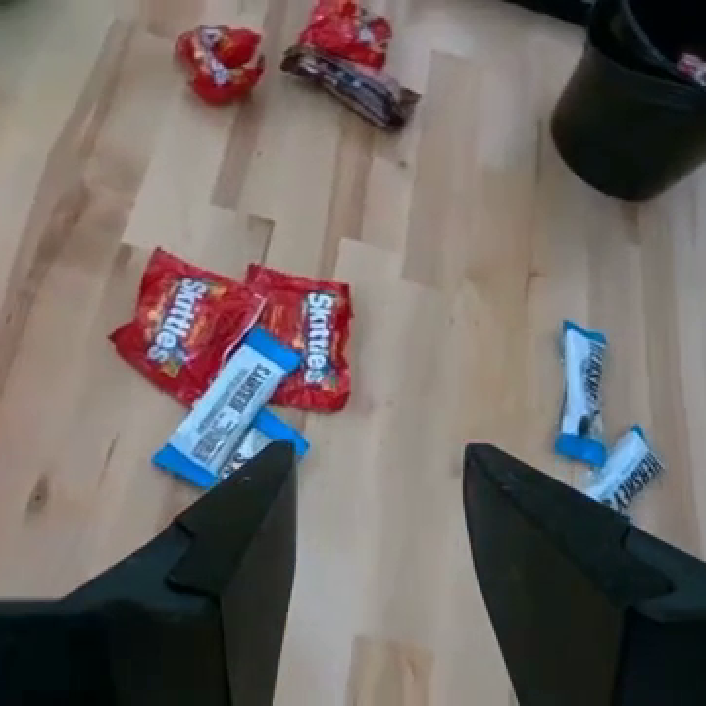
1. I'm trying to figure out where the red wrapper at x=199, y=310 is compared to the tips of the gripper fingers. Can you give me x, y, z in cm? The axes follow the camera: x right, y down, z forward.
-8.1, -4.6, 24.8
